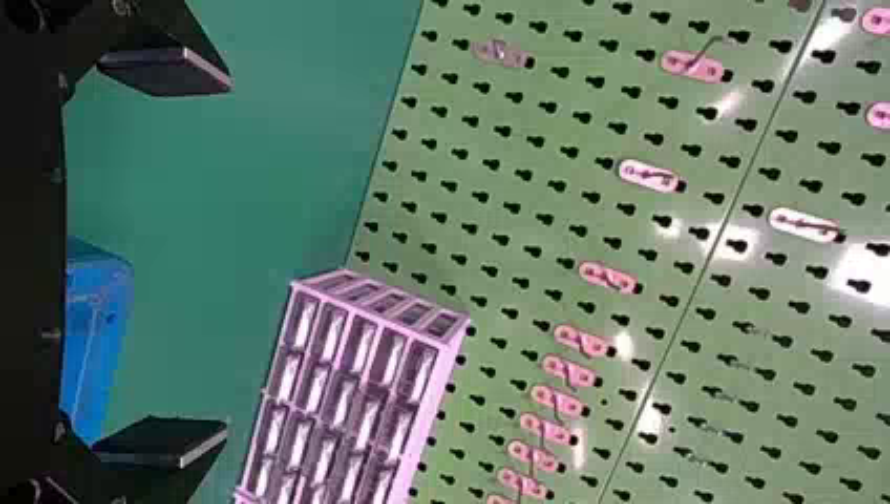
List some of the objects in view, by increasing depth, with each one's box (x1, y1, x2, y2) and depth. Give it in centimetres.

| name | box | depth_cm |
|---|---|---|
| blue plastic bin | [61, 237, 132, 445] | 20.6 |
| pink pegboard hook | [768, 208, 844, 244] | 57.2 |
| pink storage rack | [235, 269, 470, 504] | 57.3 |
| pink pegboard hook | [661, 36, 726, 84] | 58.8 |
| pink pegboard hook | [619, 160, 686, 193] | 61.5 |
| green metal pegboard | [351, 0, 880, 504] | 63.2 |
| pink pegboard hook | [579, 260, 642, 294] | 64.3 |
| pink pegboard hook | [472, 38, 531, 67] | 64.3 |
| pink pegboard hook | [554, 326, 609, 357] | 65.8 |
| pink pegboard hook | [542, 355, 596, 388] | 66.5 |
| pink pegboard hook | [531, 384, 590, 418] | 67.5 |
| pink pegboard hook | [521, 414, 573, 445] | 68.5 |
| pink pegboard hook | [508, 441, 558, 472] | 70.0 |

